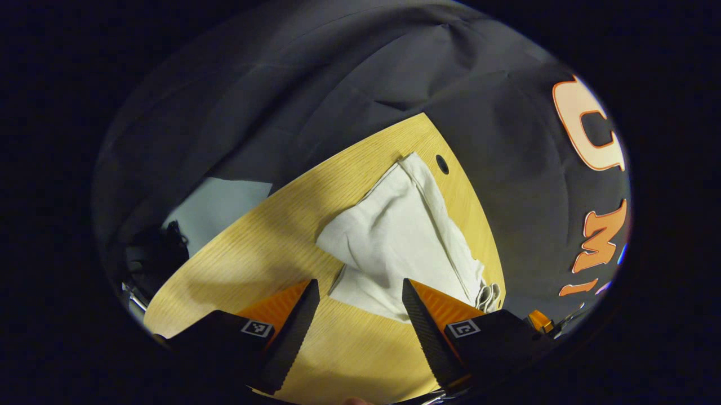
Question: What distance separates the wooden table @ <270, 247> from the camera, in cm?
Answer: 13.8 cm

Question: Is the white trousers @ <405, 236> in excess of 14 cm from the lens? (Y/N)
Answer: Y

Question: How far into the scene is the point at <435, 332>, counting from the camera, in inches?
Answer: 2.4 in

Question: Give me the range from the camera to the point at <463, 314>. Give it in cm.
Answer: 7.2 cm

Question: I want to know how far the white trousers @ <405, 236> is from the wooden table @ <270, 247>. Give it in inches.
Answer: 6.6 in

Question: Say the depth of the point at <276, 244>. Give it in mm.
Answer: 142 mm

